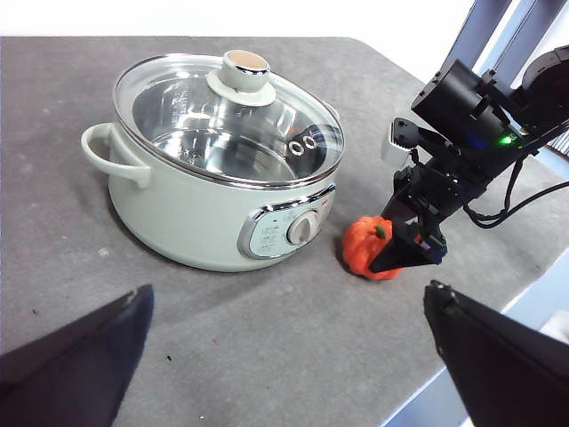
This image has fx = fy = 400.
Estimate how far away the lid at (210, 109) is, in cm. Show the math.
Physical span ~ 23.8 cm
Edges: (119, 79), (341, 153)
Apparent span = sqrt((341 - 119)**2 + (153 - 79)**2) = 234 px
Distance = focal length * physical span / apparent span = 400 * 23.8 / 234 = 40.7 cm
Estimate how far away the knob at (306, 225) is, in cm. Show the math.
Physical span ~ 3.8 cm
Edges: (290, 242), (317, 215)
Apparent span = sqrt((317 - 290)**2 + (242 - 215)**2) = 38 px
Distance = focal length * physical span / apparent span = 400 * 3.8 / 38 = 40.0 cm
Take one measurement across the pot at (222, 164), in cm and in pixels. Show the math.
Physical span ~ 23.9 cm
Edges: (114, 92), (321, 227)
Apparent span = sqrt((321 - 114)**2 + (227 - 92)**2) = 247 px
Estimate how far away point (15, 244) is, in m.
0.398
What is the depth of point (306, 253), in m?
0.501
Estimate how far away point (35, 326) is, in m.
0.347
